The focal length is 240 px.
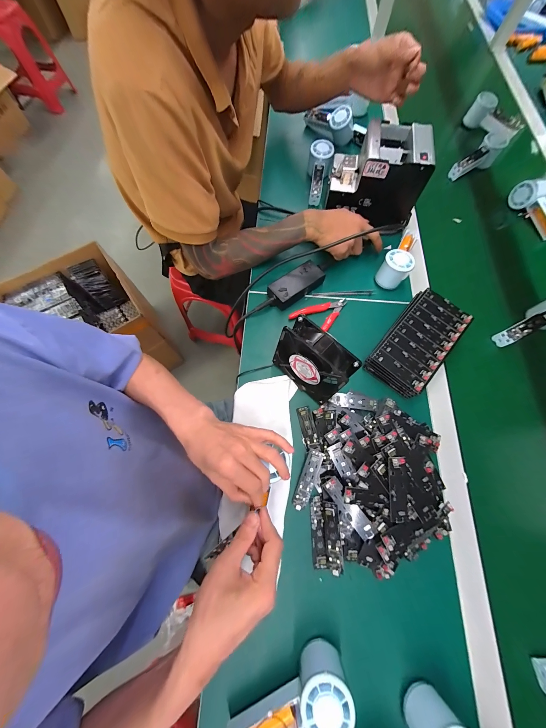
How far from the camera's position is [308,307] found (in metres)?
0.485

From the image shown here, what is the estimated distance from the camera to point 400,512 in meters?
0.341

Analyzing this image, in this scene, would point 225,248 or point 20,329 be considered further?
point 225,248

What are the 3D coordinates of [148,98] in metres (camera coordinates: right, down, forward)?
(-0.153, -0.328, 0.293)

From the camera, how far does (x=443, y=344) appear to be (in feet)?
1.413

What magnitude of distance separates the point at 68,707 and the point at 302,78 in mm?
1069

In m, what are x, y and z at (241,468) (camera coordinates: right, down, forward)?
(-0.038, 0.126, 0.295)

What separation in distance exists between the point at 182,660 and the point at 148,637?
8.24 inches

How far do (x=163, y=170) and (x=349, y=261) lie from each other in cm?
38.7

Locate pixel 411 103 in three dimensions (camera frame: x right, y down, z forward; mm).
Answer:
(653, -1228, 1121)

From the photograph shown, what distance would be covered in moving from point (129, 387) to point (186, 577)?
33.7 cm

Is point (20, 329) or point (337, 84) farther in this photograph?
point (337, 84)

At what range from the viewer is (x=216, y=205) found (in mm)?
445

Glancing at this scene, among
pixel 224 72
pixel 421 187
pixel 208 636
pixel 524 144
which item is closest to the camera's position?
pixel 208 636

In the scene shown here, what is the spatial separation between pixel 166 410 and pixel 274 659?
0.363 meters

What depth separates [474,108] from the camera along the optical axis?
27.78 inches

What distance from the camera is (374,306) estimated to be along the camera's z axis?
0.523 meters

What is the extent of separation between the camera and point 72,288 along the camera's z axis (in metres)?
0.966

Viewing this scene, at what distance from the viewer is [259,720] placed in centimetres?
28.1

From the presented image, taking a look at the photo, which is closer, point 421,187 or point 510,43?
point 421,187

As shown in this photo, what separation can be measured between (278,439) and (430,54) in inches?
74.10

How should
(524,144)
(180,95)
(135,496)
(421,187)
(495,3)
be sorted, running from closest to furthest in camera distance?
(135,496)
(180,95)
(421,187)
(524,144)
(495,3)

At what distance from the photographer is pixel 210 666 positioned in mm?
230
